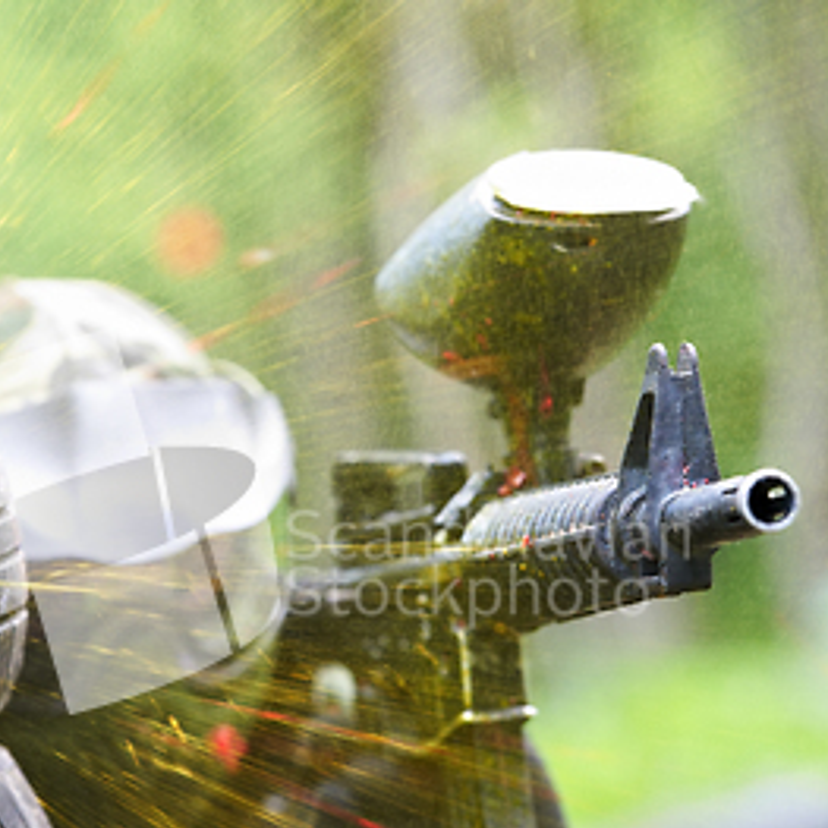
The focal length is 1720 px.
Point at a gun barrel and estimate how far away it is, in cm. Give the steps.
Location: (615, 543)
Edge pixels: (451, 561), (798, 508)
Span in pixels = sqrt((798 - 451)^2 + (561 - 508)^2) = 351 px
True span: about 14.4 cm
Distance = focal length * true span / span in pixels = 1720 * 14.4 / 351 = 70.6 cm
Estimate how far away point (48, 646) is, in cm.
79.1
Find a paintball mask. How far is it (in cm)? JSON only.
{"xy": [130, 558], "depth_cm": 79.6}
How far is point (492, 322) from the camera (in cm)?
82.2
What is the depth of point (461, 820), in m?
0.834
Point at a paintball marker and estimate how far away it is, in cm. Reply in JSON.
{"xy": [505, 536], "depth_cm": 77.6}
